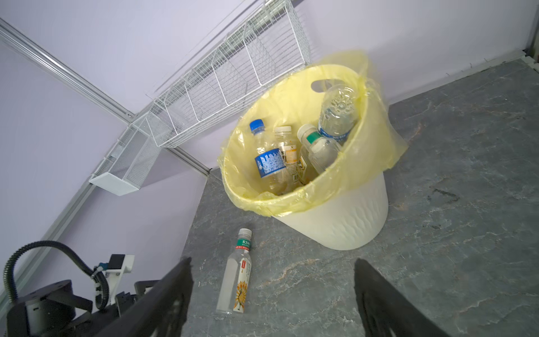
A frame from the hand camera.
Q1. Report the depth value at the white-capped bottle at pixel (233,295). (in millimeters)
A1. about 514 millimeters

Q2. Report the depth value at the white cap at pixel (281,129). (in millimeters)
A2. about 435 millimeters

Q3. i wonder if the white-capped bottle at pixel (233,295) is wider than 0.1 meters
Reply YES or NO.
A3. NO

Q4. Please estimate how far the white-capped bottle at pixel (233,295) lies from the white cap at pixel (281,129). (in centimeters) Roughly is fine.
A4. about 44 centimeters

